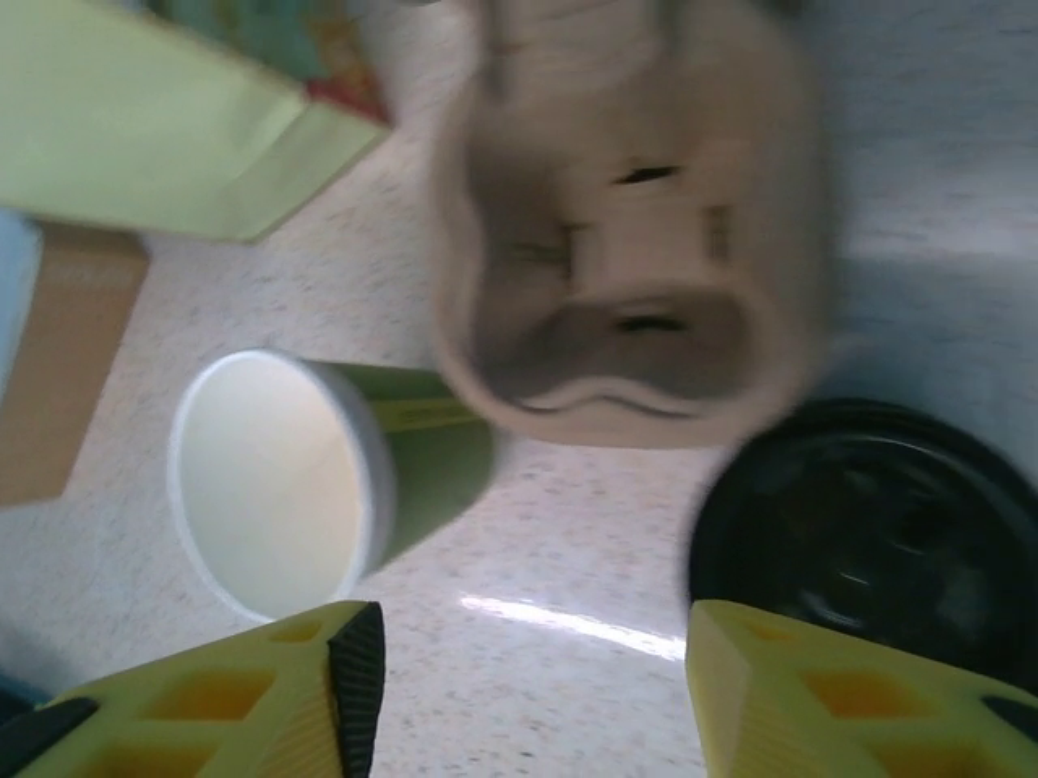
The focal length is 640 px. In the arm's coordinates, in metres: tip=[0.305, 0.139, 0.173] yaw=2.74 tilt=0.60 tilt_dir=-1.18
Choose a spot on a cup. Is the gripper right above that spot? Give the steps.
Cup: at (315, 469)
Spot straight below the gripper: (721, 464)
Gap right in the picture ~ -0.109 m
Gap up in the picture ~ 0.007 m
Picture right, in the arm's axes = (cos(yaw), sin(yaw)) = (cos(2.74), sin(2.74)) = (-0.920, 0.391)
Picture up, in the arm's axes = (-sin(yaw), cos(yaw)) = (-0.391, -0.920)
Move = gap right * picture right + gap up * picture up = -0.109 * (-0.920, 0.391) + 0.007 * (-0.391, -0.920) = (0.098, -0.049) m
New position = tip + move = (0.305, 0.139) + (0.098, -0.049) = (0.403, 0.090) m
Length of the move = sqrt(0.098**2 + (-0.049)**2) = 0.110 m
Lined up (within 0.02 m)? 0.110 >= 0.02, so no
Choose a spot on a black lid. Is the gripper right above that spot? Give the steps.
Black lid: at (870, 522)
Spot straight below the gripper: (721, 464)
Gap right in the picture ~ 0.049 m
Gap up in the picture ~ -0.008 m
Picture right, in the arm's axes = (cos(yaw), sin(yaw)) = (cos(2.74), sin(2.74)) = (-0.920, 0.391)
Picture up, in the arm's axes = (-sin(yaw), cos(yaw)) = (-0.391, -0.920)
Move = gap right * picture right + gap up * picture up = 0.049 * (-0.920, 0.391) + (-0.008) * (-0.391, -0.920) = (-0.042, 0.027) m
New position = tip + move = (0.305, 0.139) + (-0.042, 0.027) = (0.263, 0.166) m
Length of the move = sqrt((-0.042)**2 + 0.027**2) = 0.050 m
Lined up (within 0.02 m)? 0.050 >= 0.02, so no
